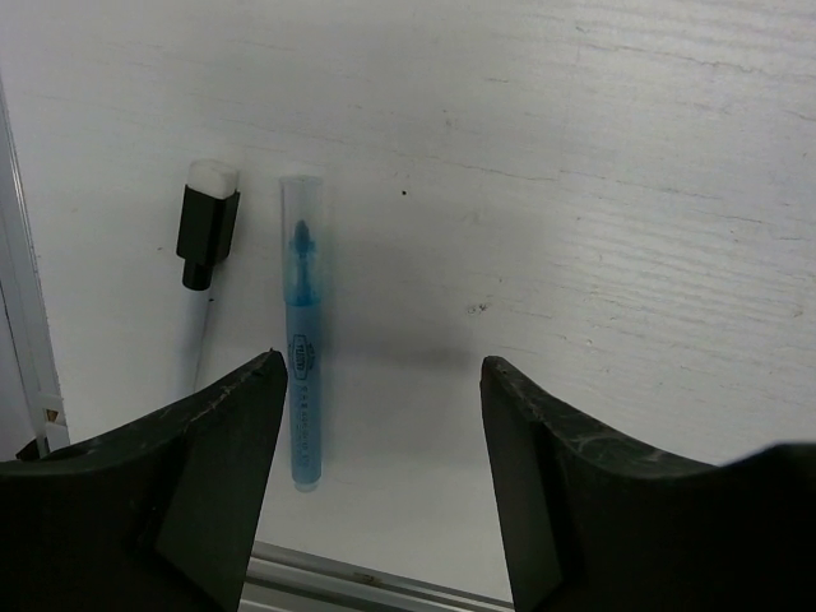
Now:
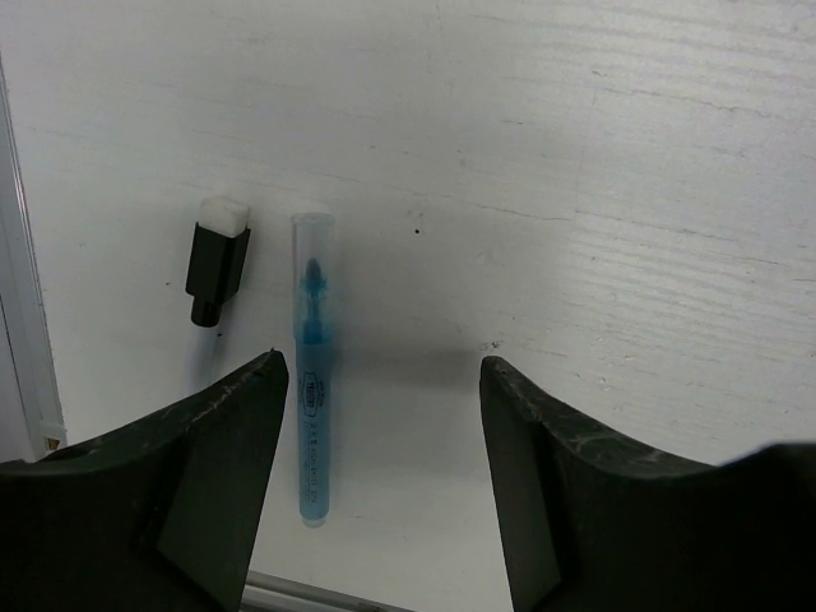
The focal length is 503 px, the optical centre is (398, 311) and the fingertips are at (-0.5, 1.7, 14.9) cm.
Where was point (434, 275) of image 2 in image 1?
[422, 237]
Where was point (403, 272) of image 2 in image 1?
[391, 234]
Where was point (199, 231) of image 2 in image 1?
[189, 193]
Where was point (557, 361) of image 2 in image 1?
[544, 323]
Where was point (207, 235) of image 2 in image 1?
[196, 196]
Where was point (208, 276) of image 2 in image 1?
[198, 238]
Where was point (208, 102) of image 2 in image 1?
[196, 64]
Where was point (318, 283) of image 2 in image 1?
[306, 245]
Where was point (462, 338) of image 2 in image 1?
[450, 301]
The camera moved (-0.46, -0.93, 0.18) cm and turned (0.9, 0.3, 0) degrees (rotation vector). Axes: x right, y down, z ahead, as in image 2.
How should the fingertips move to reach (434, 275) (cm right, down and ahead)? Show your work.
Match in image 1: (422, 237)
Lens distortion: small
Corrected for the turn = (422, 237) rotated by (-0.9, -0.3, 0) degrees = (419, 245)
Parallax in y = 245 - 275 = -30 px
Pixels from centre = 245 - 311 = -66 px
Depth = (focal length * move down - pixels from centre * move ahead) / parallax = (503 * (-0.93) - (-66) * 0.18) / (-30) = (-467.79 - (-11.88)) / (-30) = -455.91 / (-30) = 15.2 cm
Right of the camera = (x - centre x) * depth / focal length = (434 - 398) * 15.2 / 503 = 1.1 cm
Down from the camera = (y - centre y) * depth / focal length = (275 - 311) * 15.2 / 503 = -1.1 cm
Offset = (right, down, depth) - fingertips = (1.1, -1.1, 15.2) - (-0.5, 1.7, 14.9) = (1.6, -2.8, 0.3) cm
Between the fingers? no
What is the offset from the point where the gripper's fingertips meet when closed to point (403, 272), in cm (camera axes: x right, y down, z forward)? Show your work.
Match in image 1: (391, 234)
Lens distortion: small
Corrected for the turn = (391, 234) rotated by (-0.9, -0.3, 0) degrees = (388, 242)
Parallax in y = 242 - 272 = -30 px
Pixels from centre = 242 - 311 = -69 px
Depth = (focal length * move down - pixels from centre * move ahead) / parallax = (503 * (-0.93) - (-69) * 0.18) / (-30) = (-467.79 - (-12.42)) / (-30) = -455.37 / (-30) = 15.2 cm
Right of the camera = (x - centre x) * depth / focal length = (403 - 398) * 15.2 / 503 = 0.2 cm
Down from the camera = (y - centre y) * depth / focal length = (272 - 311) * 15.2 / 503 = -1.2 cm
Offset = (right, down, depth) - fingertips = (0.2, -1.2, 15.2) - (-0.5, 1.7, 14.9) = (0.7, -2.9, 0.3) cm
Between the fingers? no
